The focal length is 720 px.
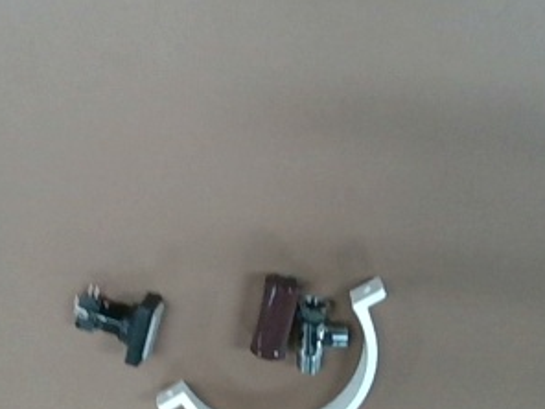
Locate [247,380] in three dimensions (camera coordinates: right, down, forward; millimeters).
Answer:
(-21, 143, 570)

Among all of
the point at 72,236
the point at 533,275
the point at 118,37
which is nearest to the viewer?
the point at 118,37

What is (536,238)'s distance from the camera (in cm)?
55.5

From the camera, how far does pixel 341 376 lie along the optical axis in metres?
0.573

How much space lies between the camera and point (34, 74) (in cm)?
49.6

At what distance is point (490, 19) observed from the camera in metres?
0.511

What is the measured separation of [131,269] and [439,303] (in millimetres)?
239

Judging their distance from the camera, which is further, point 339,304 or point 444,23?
point 339,304

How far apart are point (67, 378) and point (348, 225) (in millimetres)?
256

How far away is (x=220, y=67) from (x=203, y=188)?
0.088 m

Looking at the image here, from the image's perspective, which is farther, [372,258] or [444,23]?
[372,258]

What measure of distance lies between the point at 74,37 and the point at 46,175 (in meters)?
0.101

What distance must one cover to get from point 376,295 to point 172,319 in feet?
0.518

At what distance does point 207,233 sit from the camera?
0.536 m

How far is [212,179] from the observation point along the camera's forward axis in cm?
52.5

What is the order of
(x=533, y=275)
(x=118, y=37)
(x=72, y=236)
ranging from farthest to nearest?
(x=533, y=275) > (x=72, y=236) > (x=118, y=37)

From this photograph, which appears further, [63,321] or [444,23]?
[63,321]

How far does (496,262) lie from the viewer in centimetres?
55.8

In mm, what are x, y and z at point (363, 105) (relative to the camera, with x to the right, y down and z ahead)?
(63, -68, 520)

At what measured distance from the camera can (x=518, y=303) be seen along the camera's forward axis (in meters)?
0.568

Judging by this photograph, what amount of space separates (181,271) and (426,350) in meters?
0.205

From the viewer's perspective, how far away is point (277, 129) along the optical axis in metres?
0.519

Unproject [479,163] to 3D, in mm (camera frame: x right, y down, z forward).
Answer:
(148, -29, 536)
